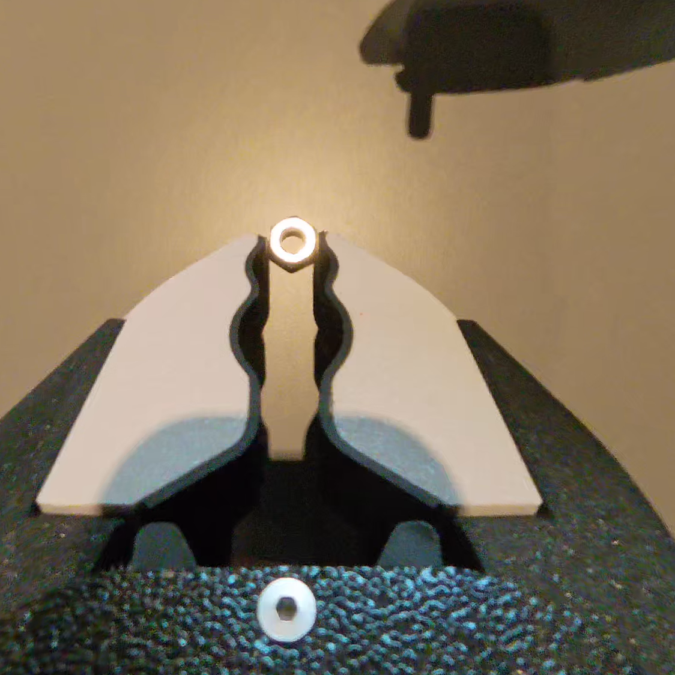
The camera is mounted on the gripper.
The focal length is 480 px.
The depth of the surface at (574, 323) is 15.2 centimetres.
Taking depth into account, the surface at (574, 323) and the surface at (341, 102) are 9.8 centimetres apart.
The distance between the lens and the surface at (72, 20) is 13.9 centimetres.
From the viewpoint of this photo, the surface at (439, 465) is 7.4 centimetres away.
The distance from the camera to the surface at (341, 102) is 14.7 centimetres.
